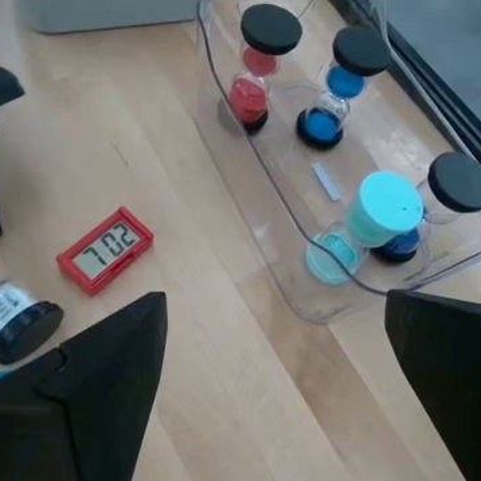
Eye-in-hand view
> Numbering the items starting from the image's left edge, which gets number 1, the red timer @ x=98, y=258 or the small hourglass timer @ x=360, y=51?
The red timer
> Rotating the image by a full turn, which half holds the small hourglass timer @ x=360, y=51, left or right?
Right
> Sliding a ruler held flat across the picture from its bottom edge upward, which of the red timer @ x=98, y=258 or the small hourglass timer @ x=360, y=51 does the ruler reach first?
The red timer
